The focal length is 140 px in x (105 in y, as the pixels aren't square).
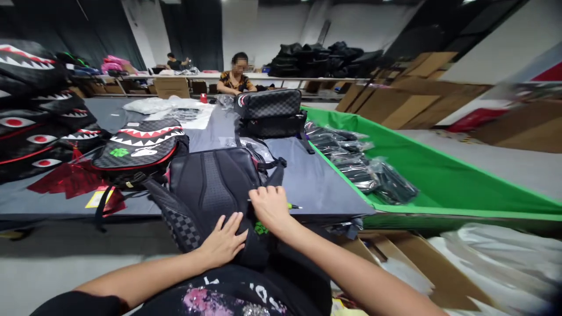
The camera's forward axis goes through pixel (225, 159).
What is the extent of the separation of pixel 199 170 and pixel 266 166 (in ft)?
0.726

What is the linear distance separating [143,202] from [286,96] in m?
0.878

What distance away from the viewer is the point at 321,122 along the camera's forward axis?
6.298 feet

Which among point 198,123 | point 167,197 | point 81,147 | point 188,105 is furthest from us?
point 188,105

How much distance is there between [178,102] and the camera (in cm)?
144.3

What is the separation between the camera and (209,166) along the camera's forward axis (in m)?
0.473

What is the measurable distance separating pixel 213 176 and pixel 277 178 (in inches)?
8.05

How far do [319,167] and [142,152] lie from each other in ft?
2.642

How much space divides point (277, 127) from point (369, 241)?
115.3 centimetres

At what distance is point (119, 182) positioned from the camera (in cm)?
51.3

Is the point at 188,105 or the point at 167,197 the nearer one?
the point at 167,197

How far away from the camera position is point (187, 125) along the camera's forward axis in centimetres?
105.5

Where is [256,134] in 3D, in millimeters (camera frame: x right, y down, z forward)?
(188, -195, 830)

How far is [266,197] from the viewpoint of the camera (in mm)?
317

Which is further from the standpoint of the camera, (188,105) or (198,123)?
(188,105)

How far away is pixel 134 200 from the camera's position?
1.706 feet

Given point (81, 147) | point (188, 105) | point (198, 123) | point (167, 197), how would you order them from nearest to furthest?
point (167, 197) < point (81, 147) < point (198, 123) < point (188, 105)

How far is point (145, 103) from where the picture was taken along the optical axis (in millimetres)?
1293

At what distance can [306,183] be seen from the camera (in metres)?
0.570

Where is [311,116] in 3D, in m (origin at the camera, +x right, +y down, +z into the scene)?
(1.247, -0.812, 1.996)

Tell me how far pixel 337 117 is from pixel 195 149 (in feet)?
6.995

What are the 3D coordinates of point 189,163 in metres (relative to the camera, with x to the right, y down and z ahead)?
(-0.123, 0.021, 0.480)
